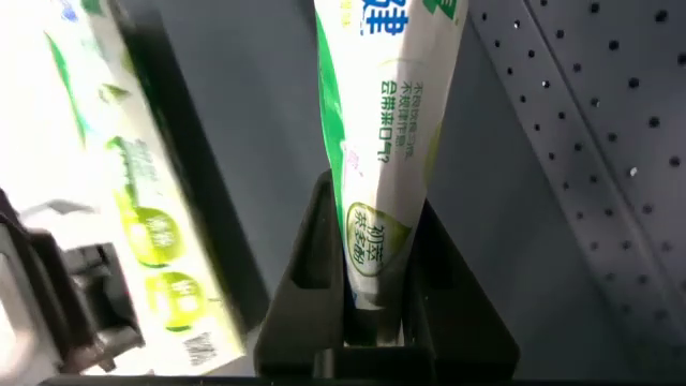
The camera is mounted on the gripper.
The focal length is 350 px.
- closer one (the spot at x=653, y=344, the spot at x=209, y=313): The spot at x=209, y=313
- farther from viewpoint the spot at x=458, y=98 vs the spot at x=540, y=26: The spot at x=458, y=98
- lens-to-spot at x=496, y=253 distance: 0.25 metres
